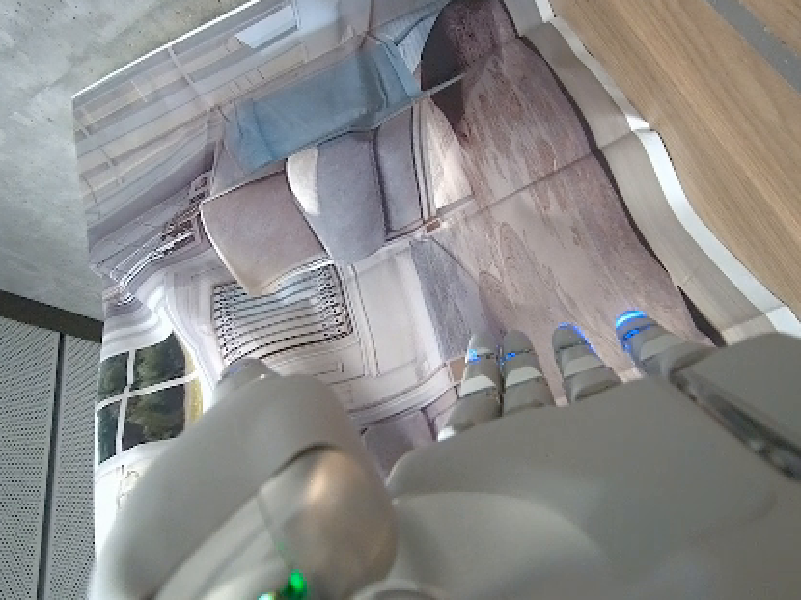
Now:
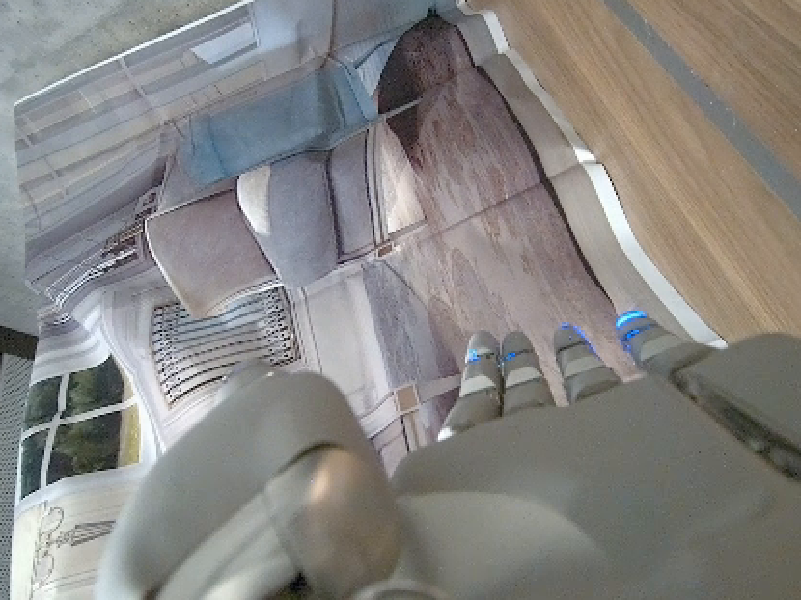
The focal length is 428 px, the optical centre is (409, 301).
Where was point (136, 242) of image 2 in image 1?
[192, 225]
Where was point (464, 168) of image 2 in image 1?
[512, 142]
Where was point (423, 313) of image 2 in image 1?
[473, 287]
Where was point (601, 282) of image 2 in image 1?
[655, 252]
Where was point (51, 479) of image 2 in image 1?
[125, 446]
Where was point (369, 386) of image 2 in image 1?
[421, 359]
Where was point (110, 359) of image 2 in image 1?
[172, 336]
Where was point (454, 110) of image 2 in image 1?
[500, 83]
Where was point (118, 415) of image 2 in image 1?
[182, 388]
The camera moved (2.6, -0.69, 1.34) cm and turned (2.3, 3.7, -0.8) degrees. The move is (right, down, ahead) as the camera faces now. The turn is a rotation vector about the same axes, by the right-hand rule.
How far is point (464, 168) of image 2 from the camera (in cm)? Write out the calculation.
In image 1: (512, 142)
Lens distortion: small, but non-square pixels can throw off triangulation
Depth ≈ 51.7 cm
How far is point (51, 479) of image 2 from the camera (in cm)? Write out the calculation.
In image 1: (125, 446)
Lens distortion: small, but non-square pixels can throw off triangulation
Depth ≈ 57.8 cm
